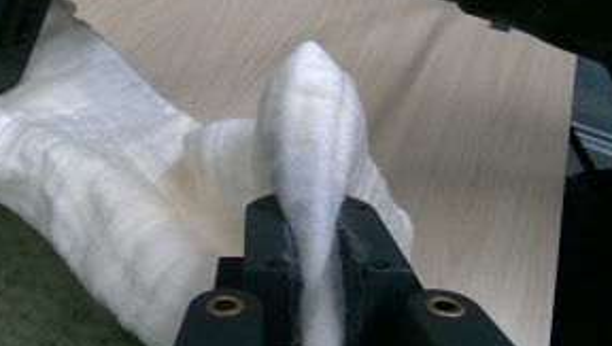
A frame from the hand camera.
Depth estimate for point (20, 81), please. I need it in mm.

Around 159 mm

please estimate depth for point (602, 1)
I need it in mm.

Around 261 mm

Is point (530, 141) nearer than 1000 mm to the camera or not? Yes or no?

Yes

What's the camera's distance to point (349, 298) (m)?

Around 0.086 m

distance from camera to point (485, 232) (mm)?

Around 358 mm

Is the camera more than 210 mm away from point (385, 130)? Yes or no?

Yes

